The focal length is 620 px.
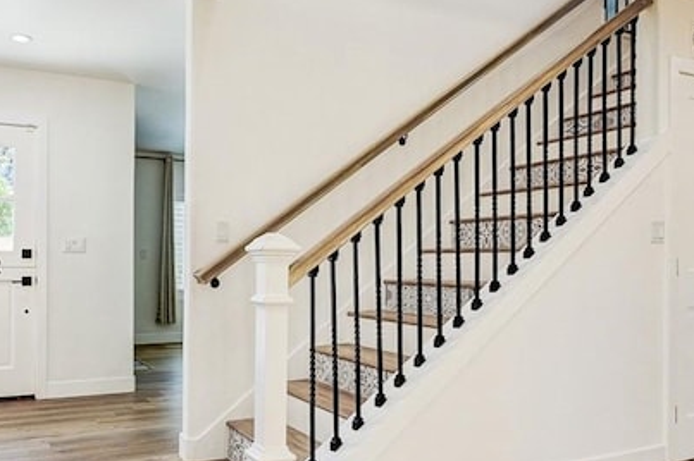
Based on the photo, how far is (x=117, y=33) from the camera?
3634 millimetres

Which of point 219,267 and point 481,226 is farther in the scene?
point 481,226

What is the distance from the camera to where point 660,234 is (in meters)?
3.33

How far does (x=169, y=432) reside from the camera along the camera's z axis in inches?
138

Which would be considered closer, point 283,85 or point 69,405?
point 283,85

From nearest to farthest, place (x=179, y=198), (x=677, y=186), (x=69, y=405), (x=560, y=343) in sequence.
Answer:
(x=560, y=343), (x=677, y=186), (x=69, y=405), (x=179, y=198)

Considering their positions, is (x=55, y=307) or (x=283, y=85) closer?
(x=283, y=85)

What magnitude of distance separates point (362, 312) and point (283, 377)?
1.44 metres

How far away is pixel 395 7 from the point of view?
3843 millimetres

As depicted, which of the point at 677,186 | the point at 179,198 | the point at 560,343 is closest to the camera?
the point at 560,343

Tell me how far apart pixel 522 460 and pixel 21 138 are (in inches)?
153

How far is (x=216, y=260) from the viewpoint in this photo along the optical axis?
10.3 feet

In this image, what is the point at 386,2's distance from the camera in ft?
12.5

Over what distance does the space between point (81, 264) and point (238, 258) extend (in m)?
2.00

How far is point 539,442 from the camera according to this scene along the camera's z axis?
2.84 m

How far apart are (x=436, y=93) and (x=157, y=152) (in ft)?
15.4

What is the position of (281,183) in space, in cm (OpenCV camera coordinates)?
(-37, -26, 339)

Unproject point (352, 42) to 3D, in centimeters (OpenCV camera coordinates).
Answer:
(2, -110, 368)

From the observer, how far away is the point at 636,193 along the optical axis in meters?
3.25

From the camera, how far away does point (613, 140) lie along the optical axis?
387 centimetres

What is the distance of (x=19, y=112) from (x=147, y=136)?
2.61 metres

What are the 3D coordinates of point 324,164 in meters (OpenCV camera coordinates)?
(-0.14, -0.38, 3.53)

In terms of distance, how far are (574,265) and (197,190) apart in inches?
72.5
